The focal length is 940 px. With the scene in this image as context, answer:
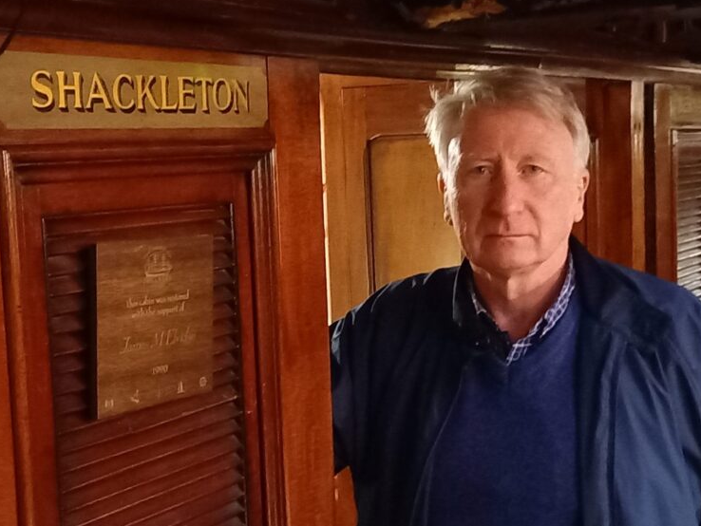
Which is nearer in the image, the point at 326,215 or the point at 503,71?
the point at 503,71

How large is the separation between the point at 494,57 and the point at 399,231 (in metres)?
0.69

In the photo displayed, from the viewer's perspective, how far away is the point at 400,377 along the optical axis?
1.41 m

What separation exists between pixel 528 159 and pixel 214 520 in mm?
631

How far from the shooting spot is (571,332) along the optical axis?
1.34m

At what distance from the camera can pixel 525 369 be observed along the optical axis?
4.31 feet

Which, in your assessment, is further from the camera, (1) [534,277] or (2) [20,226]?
(1) [534,277]

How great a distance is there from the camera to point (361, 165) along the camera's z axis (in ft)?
6.69

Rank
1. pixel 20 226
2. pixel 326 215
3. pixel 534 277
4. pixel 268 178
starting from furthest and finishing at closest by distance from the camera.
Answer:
pixel 326 215
pixel 534 277
pixel 268 178
pixel 20 226

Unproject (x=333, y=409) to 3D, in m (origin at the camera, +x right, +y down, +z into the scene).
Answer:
(-0.02, 0.21, 1.36)

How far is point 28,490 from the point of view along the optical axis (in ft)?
2.94

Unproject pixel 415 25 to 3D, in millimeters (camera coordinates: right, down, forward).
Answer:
(88, -323, 1270)

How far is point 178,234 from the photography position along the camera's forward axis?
1.03 meters

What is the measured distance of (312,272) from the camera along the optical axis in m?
1.19

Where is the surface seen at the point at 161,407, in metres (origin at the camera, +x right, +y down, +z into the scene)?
(-0.21, 0.16, 1.03)

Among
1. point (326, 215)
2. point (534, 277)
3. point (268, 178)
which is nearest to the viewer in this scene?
point (268, 178)

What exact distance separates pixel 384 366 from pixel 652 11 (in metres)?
0.63

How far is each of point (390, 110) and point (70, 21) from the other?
46.2 inches

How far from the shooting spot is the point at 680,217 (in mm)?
2147

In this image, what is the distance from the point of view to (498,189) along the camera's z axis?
1288mm

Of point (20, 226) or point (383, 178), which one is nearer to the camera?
point (20, 226)

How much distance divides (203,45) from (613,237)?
1189mm

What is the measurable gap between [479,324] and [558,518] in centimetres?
29
